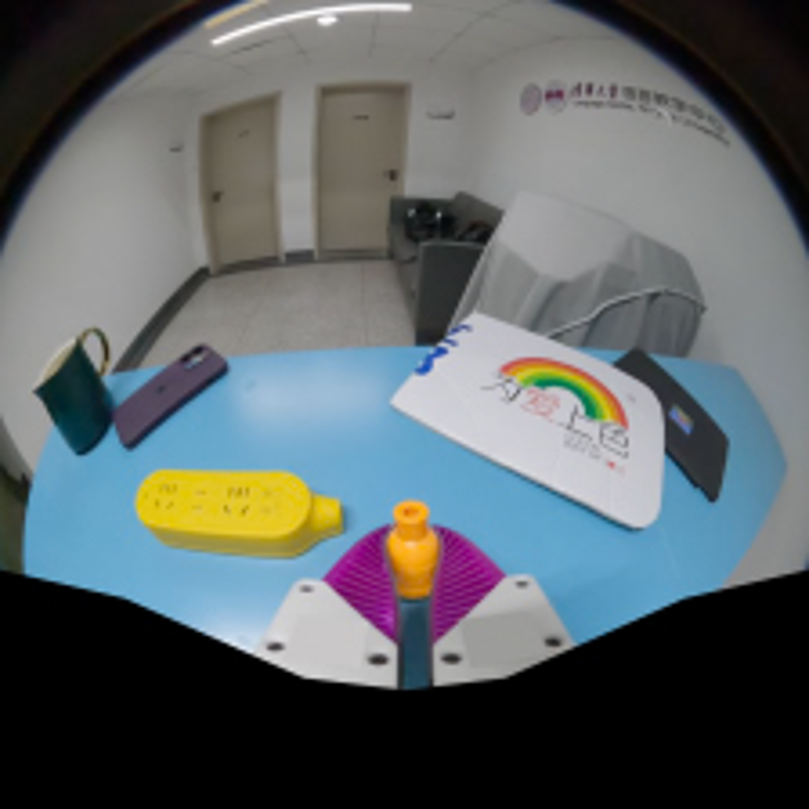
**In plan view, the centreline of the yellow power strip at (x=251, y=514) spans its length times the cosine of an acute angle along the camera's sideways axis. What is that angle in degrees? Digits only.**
8

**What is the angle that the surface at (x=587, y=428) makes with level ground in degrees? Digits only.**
4

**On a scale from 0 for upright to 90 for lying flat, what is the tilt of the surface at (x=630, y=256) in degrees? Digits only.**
32

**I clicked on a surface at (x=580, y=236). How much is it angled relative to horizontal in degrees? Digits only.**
43

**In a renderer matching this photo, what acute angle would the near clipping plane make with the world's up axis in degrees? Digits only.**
45

